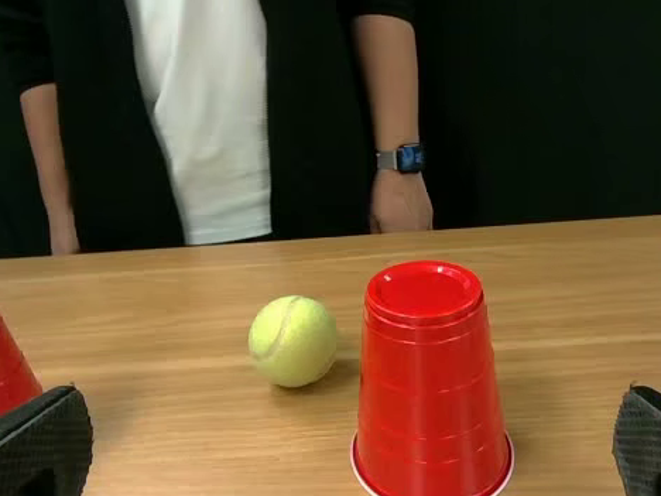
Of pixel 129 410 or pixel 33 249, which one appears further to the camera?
pixel 33 249

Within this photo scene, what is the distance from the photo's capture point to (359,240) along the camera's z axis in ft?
2.08

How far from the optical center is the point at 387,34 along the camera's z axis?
25.55 inches

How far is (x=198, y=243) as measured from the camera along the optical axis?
72.0 cm

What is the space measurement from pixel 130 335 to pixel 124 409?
0.345 feet

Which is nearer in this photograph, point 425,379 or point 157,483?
point 425,379

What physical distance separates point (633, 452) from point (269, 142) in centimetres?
60.2

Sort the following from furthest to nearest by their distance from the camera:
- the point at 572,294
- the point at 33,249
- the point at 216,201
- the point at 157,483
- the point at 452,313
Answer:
the point at 33,249, the point at 216,201, the point at 572,294, the point at 157,483, the point at 452,313

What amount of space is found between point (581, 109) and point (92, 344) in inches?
31.23

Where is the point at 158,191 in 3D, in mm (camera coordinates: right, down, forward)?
(-215, -71, 692)

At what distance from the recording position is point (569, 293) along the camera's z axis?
0.48 meters

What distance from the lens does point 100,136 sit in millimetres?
667

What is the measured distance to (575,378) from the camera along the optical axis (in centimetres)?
38.3

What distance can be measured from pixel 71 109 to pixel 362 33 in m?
0.36

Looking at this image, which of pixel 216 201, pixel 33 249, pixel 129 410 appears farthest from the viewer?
pixel 33 249

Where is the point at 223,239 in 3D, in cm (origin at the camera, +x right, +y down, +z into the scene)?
(-13.7, -1.1, 71.4)

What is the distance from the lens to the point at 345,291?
53.3 centimetres

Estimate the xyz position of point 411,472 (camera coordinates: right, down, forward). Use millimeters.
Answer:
(43, 120, 297)

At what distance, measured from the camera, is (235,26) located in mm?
602

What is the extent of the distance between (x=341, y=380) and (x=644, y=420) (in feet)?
1.11

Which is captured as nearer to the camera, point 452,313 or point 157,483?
point 452,313

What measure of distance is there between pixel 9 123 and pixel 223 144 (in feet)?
1.29

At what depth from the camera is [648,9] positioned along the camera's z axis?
82.6 centimetres
